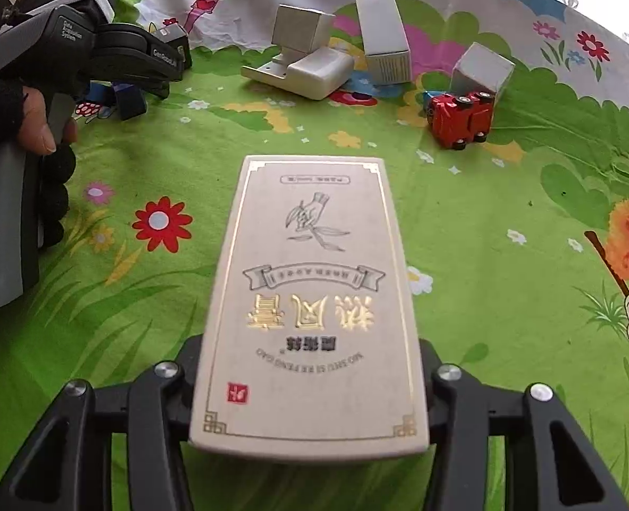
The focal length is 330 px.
<question>How far is it from the red toy car @ (461, 117) over to point (279, 102)?</question>
<answer>13.5 centimetres</answer>
<question>Check if the green cloth @ (490, 235) is closer to camera than the flat beige box @ (311, 277).</question>
<answer>no</answer>
<question>Please determine whether the red toy car @ (461, 117) is closer to the camera than point (273, 464).</question>
<answer>no</answer>
